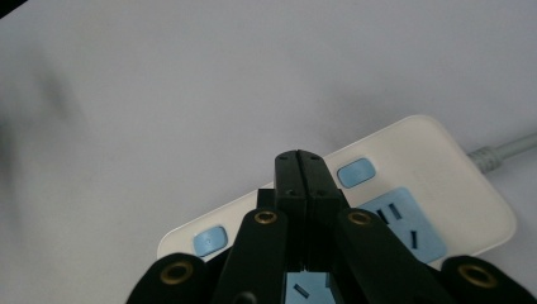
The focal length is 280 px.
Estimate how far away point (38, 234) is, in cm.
21.4
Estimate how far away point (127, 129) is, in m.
0.231
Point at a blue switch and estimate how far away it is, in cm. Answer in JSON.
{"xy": [355, 172], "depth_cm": 14.1}
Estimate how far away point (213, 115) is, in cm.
21.3
